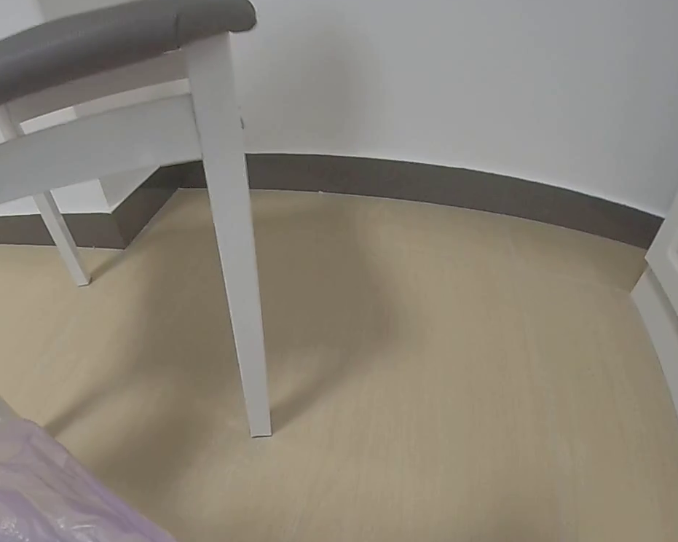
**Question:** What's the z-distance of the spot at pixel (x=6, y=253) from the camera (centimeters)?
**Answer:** 72.8 cm

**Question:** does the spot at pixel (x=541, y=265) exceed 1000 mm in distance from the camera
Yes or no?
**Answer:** no

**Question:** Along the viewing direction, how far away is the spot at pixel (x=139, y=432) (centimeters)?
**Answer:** 41.1 cm

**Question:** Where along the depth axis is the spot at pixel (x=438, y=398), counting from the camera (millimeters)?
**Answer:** 504 mm

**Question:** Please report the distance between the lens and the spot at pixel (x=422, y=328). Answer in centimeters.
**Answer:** 60.2 cm

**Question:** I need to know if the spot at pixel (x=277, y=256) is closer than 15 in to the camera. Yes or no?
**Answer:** no

